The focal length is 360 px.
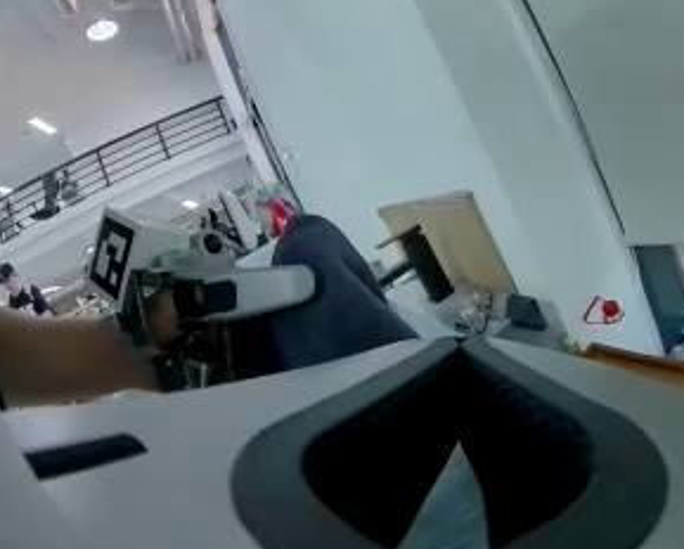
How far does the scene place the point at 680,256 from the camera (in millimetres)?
618

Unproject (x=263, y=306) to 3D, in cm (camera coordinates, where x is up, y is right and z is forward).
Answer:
(-2.2, -5.1, 25.4)

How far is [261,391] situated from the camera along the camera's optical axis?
0.295 feet

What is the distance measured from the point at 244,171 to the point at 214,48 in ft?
7.401

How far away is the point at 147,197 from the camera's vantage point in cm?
650.2

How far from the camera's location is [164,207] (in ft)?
21.454

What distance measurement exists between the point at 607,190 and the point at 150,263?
72.6 centimetres

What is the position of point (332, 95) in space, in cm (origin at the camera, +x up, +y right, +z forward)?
(55.7, -5.6, 107.5)

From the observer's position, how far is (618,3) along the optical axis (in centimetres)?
31.9

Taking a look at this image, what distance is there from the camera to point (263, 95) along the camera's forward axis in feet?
7.413

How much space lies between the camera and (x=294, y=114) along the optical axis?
1692mm

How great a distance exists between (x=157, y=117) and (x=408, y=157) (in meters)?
7.093

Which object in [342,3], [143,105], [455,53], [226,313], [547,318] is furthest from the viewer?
[143,105]

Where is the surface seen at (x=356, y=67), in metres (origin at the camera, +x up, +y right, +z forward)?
(0.503, 0.010, 0.803)

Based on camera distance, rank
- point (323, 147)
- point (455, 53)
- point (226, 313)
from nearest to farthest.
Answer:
point (226, 313)
point (455, 53)
point (323, 147)

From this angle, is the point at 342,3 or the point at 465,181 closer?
the point at 465,181

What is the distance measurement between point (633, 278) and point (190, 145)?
735.7 centimetres

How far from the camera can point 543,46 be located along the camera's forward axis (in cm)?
49.8

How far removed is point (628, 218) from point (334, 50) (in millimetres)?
860

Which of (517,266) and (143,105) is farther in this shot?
(143,105)

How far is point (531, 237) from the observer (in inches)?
21.75

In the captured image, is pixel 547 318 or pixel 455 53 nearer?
pixel 455 53

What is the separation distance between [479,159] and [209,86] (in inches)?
288.84
